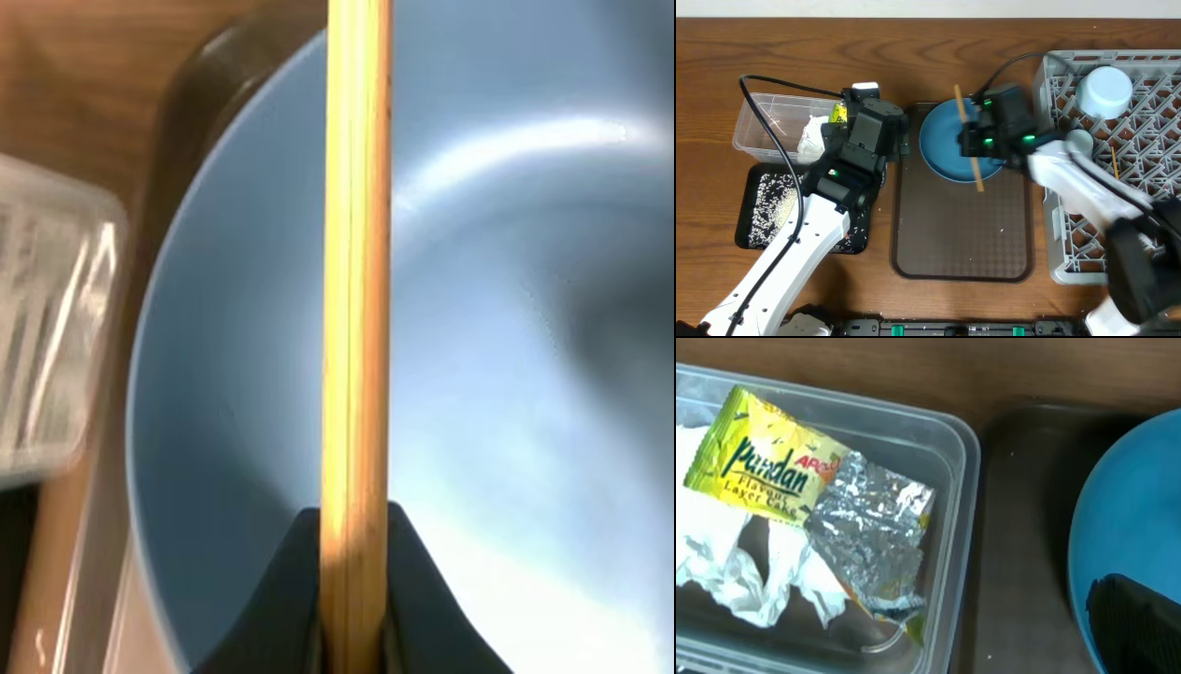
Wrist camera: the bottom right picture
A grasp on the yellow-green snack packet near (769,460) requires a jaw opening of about 6.5 cm.
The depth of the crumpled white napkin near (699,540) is 25.4 cm.
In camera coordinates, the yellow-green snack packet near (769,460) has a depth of 24.2 cm.
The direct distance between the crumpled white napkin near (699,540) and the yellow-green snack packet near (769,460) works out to 6.2 cm.
